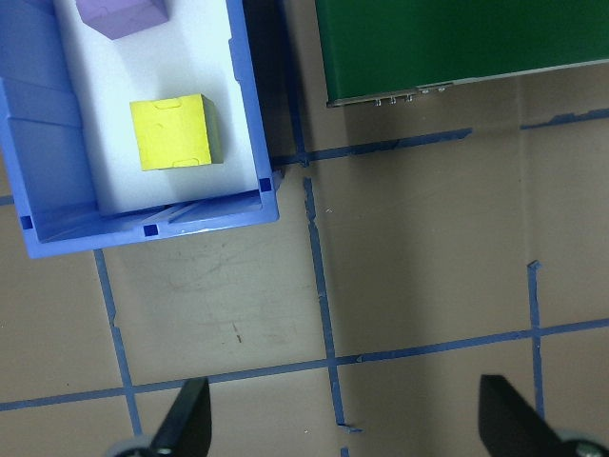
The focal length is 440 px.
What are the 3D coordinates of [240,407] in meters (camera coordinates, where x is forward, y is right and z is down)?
(0.534, -0.083, 0.216)

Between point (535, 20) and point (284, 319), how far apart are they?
39.0 cm

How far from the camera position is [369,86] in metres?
0.401

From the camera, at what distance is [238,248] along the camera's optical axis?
0.498 meters

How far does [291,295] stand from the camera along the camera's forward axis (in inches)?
20.02

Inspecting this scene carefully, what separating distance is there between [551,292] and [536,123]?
194 mm

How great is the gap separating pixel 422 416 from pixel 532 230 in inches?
10.10

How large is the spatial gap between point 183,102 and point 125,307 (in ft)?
0.849

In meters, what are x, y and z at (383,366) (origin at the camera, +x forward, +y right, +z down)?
(0.525, 0.089, 0.163)

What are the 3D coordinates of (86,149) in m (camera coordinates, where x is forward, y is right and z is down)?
(0.452, -0.228, -0.082)

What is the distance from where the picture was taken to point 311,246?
1.634ft

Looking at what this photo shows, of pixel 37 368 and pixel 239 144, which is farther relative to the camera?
pixel 37 368

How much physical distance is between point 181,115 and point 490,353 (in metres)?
0.433

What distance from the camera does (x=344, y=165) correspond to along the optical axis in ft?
1.580

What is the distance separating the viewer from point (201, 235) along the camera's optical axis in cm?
49.6

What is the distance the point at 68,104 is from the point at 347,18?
0.916 ft

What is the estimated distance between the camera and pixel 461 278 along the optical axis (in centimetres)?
50.5

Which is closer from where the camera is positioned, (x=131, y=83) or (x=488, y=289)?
(x=131, y=83)

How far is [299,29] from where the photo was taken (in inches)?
17.95

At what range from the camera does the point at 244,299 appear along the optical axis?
509 millimetres

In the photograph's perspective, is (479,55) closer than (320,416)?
Yes
